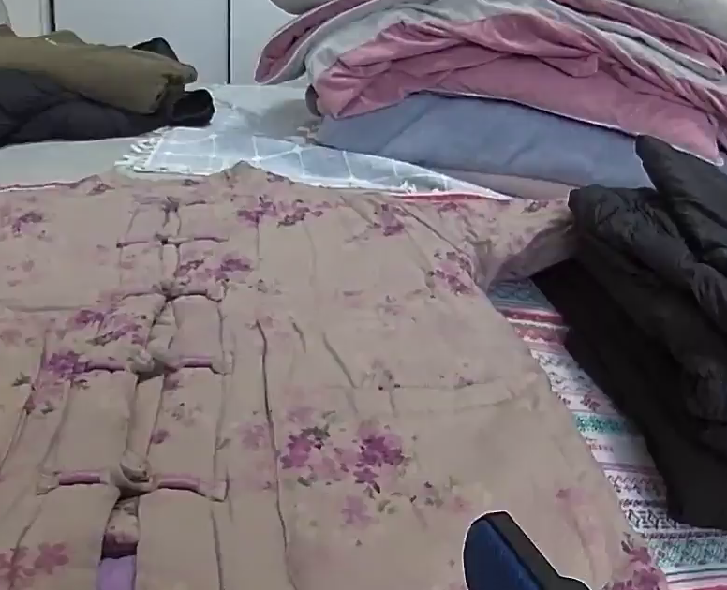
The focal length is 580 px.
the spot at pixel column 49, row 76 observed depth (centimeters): 96
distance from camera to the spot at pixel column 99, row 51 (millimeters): 1021
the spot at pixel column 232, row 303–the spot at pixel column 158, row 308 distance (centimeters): 5
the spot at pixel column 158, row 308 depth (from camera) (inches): 14
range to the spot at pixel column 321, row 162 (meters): 0.86
